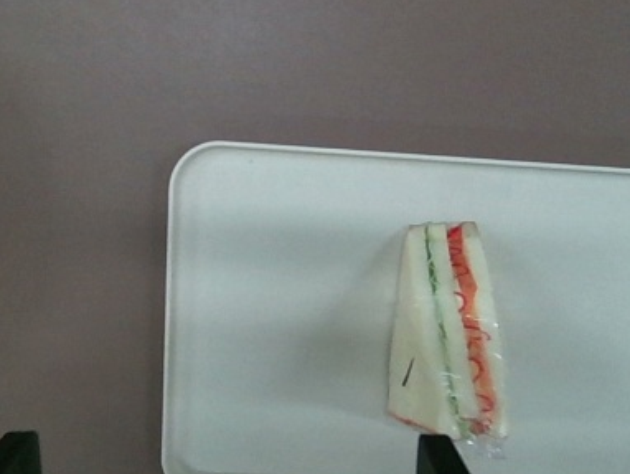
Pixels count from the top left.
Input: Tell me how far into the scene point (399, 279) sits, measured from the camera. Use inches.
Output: 17.7 inches
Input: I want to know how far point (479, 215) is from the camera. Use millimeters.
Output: 450 millimeters
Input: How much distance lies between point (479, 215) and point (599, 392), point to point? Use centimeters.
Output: 16.4 centimeters
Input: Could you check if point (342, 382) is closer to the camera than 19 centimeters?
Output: No
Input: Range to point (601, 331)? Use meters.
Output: 0.472 meters
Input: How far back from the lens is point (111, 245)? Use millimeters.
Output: 439 millimeters
